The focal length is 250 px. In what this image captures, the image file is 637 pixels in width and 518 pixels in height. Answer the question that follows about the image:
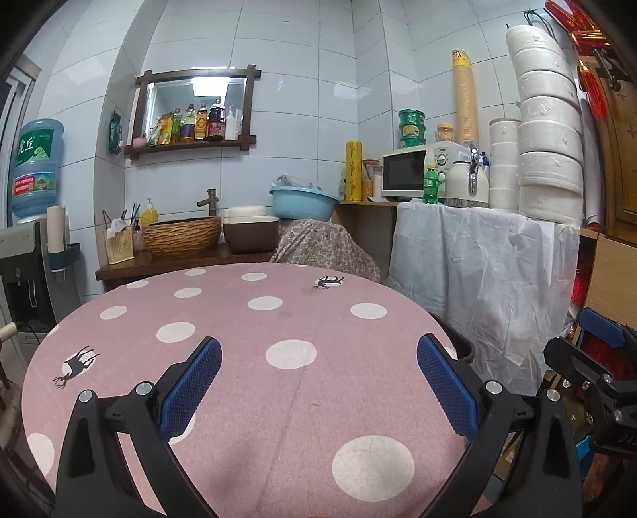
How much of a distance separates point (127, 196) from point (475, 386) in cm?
155.5

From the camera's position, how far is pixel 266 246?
3.166 feet

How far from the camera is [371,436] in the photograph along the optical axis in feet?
0.592

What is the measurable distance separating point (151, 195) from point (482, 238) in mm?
1540

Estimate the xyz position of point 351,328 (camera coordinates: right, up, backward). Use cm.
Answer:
(5.0, -10.0, -38.8)

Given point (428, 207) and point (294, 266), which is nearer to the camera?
point (294, 266)

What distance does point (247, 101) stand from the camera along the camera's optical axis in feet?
3.748

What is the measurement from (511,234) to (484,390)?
67.7 cm

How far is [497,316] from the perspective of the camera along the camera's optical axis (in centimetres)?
52.9

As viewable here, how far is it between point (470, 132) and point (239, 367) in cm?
129.1

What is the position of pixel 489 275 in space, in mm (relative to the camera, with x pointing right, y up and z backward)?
(482, -26, -577)

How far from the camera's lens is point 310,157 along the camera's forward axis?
1.418m

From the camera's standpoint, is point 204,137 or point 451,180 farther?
point 204,137

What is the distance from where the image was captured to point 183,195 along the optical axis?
3.831ft

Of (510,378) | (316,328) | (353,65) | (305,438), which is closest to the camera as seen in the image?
(305,438)

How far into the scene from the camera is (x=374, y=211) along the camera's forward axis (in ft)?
4.739

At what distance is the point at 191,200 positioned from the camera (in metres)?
1.195
